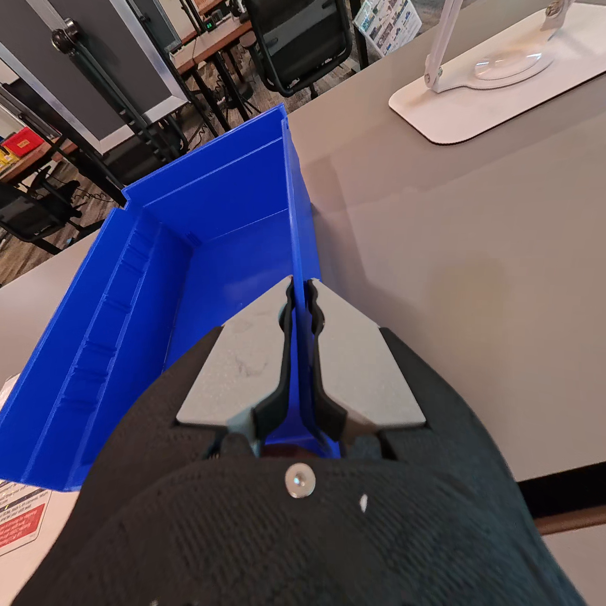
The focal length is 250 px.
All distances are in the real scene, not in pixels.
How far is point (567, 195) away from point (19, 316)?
816 millimetres

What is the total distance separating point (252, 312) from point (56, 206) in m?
2.803

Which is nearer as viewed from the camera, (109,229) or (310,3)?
(109,229)

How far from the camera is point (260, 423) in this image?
0.228 feet

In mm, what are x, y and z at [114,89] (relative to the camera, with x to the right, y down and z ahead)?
(-366, -414, 494)

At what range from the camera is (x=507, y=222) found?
204 mm

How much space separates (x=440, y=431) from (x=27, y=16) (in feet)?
2.537

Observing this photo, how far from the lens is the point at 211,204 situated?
31.3 centimetres

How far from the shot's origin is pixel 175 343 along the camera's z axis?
0.281 m

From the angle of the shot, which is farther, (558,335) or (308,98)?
(308,98)

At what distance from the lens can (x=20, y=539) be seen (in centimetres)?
23.2

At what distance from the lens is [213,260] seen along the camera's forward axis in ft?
1.073

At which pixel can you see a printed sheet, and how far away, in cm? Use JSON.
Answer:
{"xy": [19, 518], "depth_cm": 24.4}

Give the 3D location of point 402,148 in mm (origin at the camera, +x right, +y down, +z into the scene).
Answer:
(118, -183, 300)

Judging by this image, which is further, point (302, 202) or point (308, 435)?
point (302, 202)

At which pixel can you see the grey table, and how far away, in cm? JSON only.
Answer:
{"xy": [475, 278], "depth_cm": 19.3}

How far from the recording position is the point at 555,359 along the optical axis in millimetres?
151

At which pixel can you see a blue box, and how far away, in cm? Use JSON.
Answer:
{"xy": [229, 203], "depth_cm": 31.2}

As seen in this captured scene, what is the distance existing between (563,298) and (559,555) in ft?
0.450

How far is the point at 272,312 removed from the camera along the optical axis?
103mm
